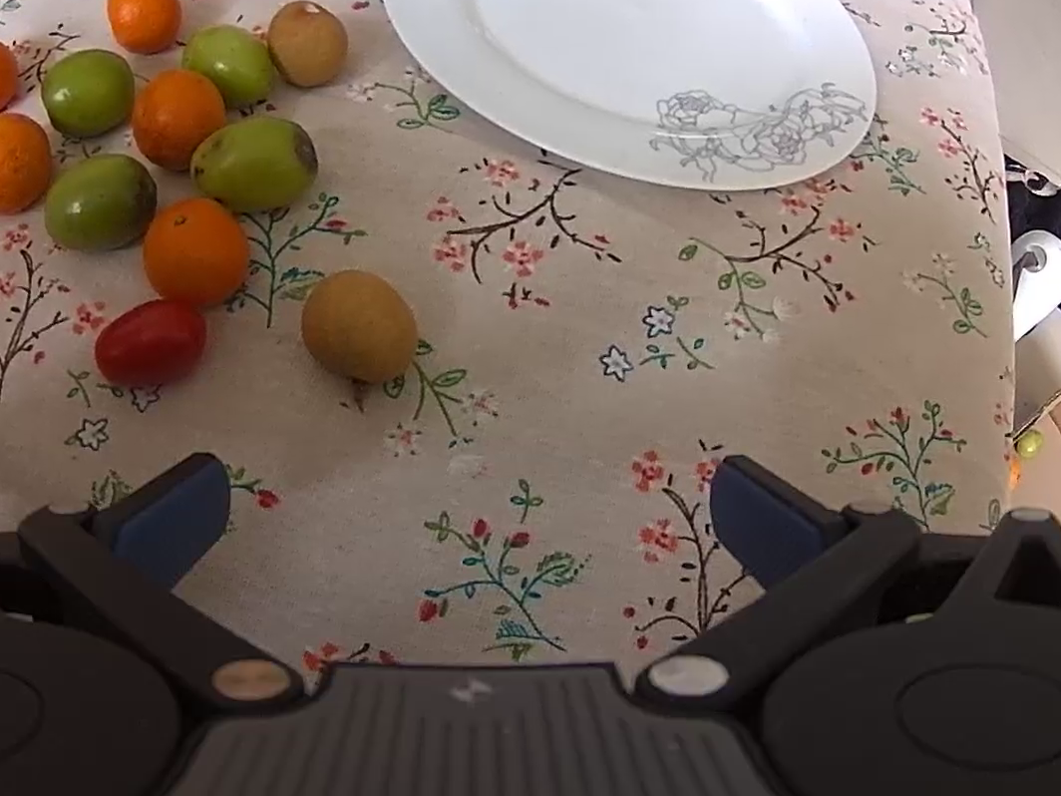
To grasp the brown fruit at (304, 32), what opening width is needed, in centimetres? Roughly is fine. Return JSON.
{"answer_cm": 3}
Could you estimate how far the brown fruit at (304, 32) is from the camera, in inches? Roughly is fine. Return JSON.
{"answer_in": 9}
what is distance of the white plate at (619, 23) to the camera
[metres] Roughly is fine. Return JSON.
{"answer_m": 0.28}
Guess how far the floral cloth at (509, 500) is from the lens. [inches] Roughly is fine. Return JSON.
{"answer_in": 7}
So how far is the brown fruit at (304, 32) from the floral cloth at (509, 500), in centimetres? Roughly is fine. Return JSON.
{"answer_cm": 16}
